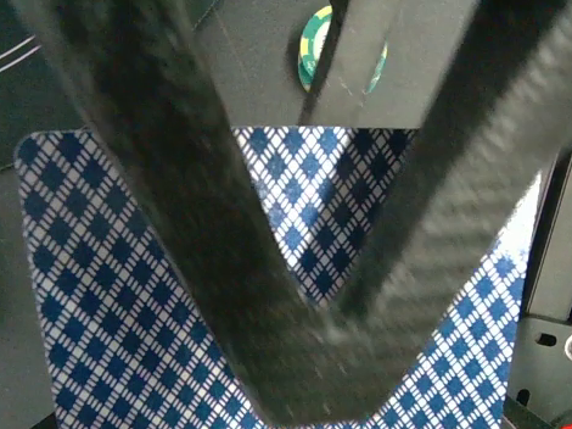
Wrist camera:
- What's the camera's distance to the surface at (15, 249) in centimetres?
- 25.1 cm
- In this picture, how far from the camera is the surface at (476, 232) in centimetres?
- 4.6 cm
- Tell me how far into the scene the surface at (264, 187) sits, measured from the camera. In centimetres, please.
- 6.0 cm
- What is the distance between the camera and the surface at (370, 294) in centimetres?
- 5.0 cm
